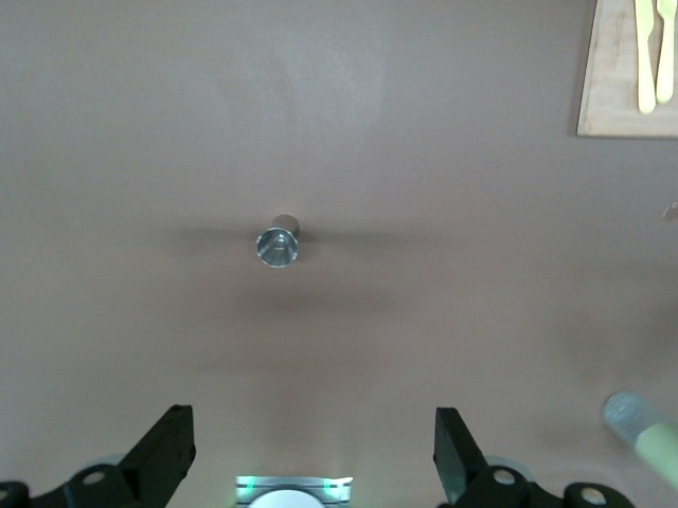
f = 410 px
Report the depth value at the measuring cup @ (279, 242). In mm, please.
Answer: 489
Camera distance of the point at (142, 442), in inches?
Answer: 5
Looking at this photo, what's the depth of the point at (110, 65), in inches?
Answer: 20
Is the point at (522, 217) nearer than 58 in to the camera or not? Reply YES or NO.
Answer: YES
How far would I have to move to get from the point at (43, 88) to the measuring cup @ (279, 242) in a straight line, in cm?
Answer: 37
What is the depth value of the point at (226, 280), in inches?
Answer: 24
